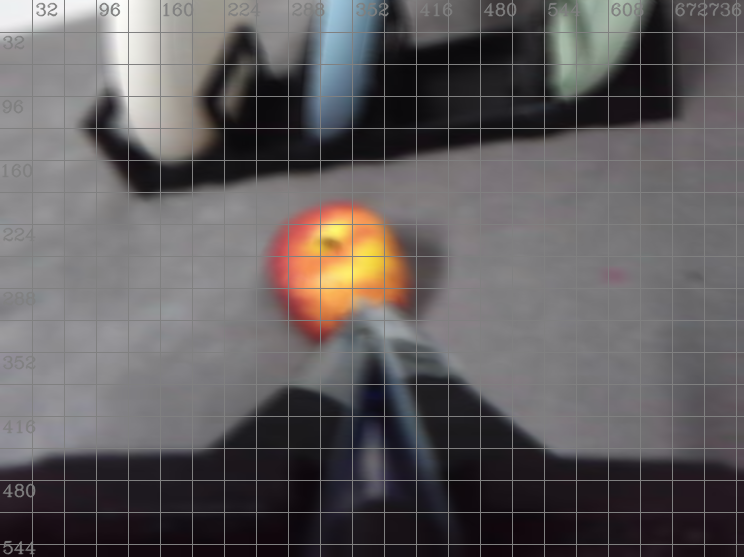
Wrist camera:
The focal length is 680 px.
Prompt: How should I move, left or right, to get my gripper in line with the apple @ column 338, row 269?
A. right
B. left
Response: B. left

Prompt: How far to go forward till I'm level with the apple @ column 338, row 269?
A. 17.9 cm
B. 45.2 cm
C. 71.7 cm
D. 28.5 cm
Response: A. 17.9 cm

